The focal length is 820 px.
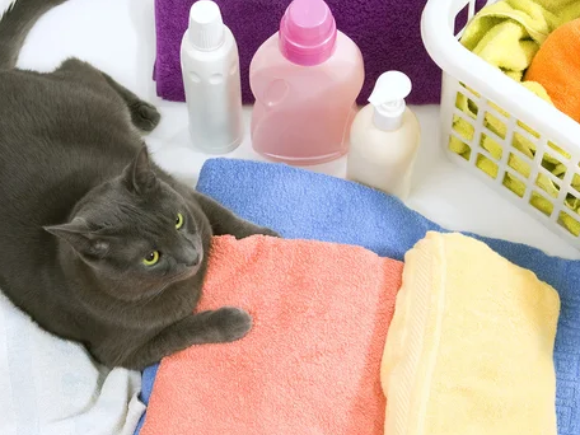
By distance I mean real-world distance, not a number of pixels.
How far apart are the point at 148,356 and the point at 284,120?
1.22ft

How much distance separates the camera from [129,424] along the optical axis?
958mm

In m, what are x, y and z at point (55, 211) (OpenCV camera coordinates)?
(-0.26, -0.01, 0.92)

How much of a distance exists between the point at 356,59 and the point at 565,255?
37cm

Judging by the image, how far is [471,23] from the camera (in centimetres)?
108

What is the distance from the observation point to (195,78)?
1.06m

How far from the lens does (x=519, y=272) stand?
39.0 inches

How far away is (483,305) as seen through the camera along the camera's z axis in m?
0.95

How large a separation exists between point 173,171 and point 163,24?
0.23m

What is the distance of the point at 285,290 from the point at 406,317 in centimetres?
15

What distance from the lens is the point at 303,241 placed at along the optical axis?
1008mm

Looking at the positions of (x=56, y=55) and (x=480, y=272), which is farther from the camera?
(x=56, y=55)

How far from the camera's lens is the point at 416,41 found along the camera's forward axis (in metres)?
1.20

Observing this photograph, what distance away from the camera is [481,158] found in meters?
1.12

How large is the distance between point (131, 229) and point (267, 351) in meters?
0.24

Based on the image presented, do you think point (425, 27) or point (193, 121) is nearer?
point (425, 27)

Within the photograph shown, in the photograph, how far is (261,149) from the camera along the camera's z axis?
1178 mm

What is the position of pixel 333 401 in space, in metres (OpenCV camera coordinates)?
(0.05, 0.21, 0.92)

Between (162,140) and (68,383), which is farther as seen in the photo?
(162,140)

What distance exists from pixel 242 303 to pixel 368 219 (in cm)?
20

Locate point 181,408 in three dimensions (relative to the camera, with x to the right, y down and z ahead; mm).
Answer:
(-124, 218, 932)
